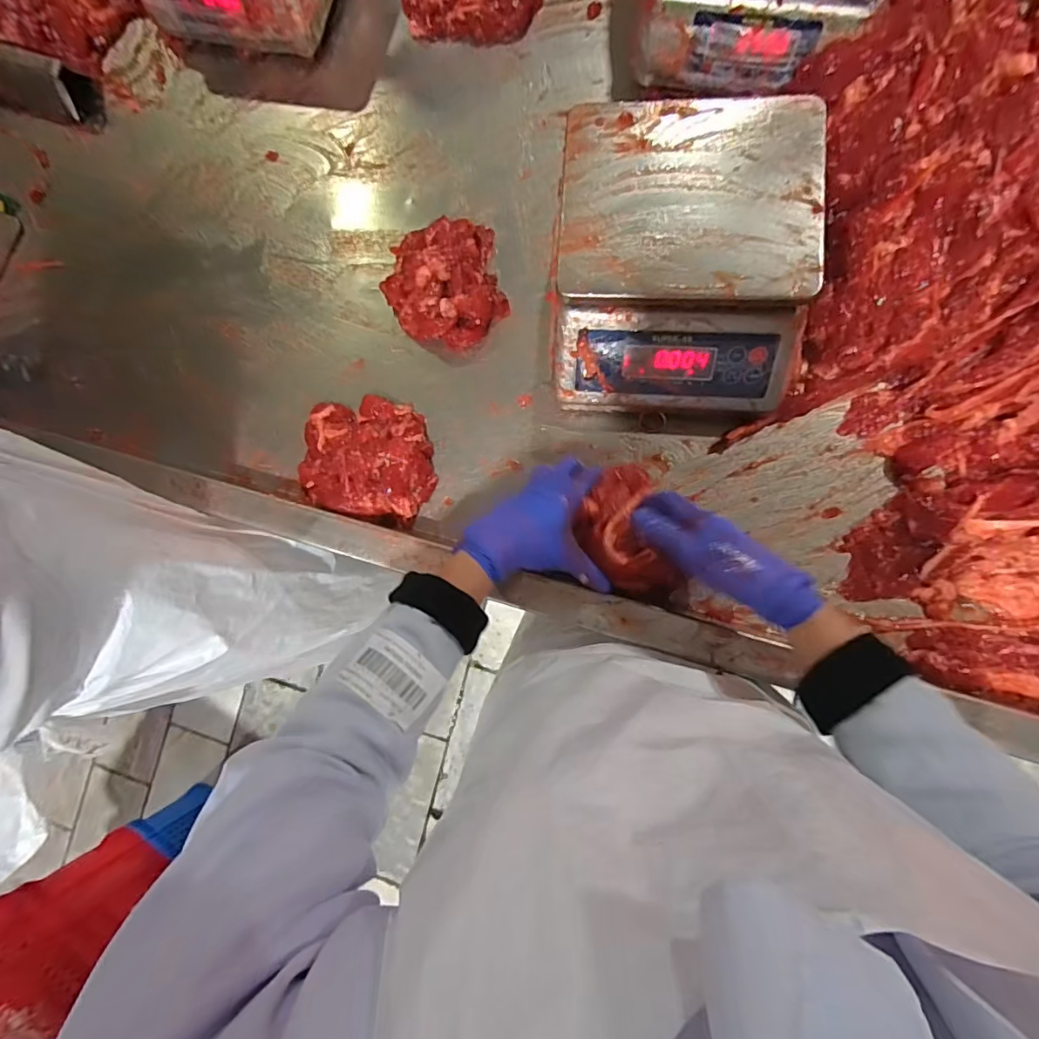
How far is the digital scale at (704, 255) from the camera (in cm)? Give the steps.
Edges: (686, 99), (686, 412)
Actual size ≈ 30.6 cm
Size in the image = 412 − 99 = 313 px
Focal length ≈ 510 px
Depth = focal length × actual size / size in the image = 510 × 30.6 / 313 = 49.9 cm
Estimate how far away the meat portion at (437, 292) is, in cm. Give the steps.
Edges: (445, 216), (445, 351)
Actual size ≈ 14.9 cm
Size in the image = 351 − 216 = 135 px
Depth = focal length × actual size / size in the image = 510 × 14.9 / 135 = 56.3 cm
